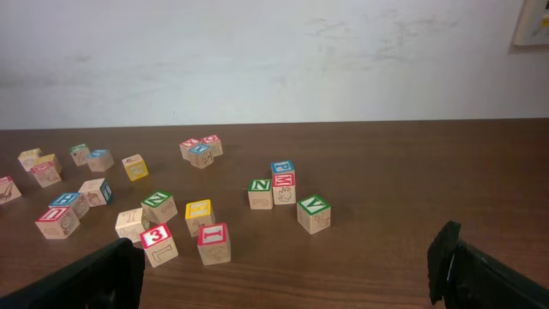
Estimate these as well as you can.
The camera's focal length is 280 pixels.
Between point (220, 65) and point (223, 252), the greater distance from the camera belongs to point (220, 65).
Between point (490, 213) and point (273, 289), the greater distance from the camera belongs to point (490, 213).
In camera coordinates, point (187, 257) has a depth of 32 centimeters.
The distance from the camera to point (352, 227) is 34 centimeters.
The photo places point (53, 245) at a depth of 35 centimeters.
